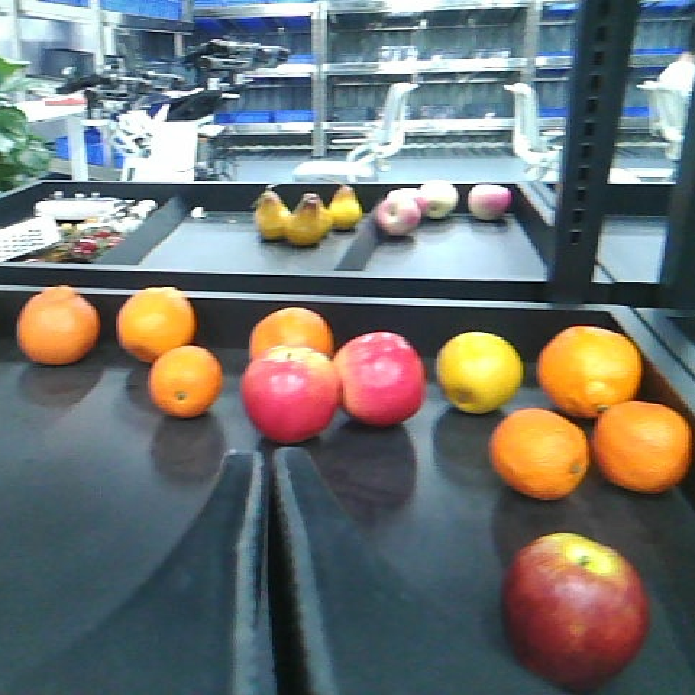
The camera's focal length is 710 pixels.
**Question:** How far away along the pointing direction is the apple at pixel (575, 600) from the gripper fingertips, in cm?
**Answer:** 21.1 cm

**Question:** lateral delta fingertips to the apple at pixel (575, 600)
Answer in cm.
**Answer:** right 17.4 cm

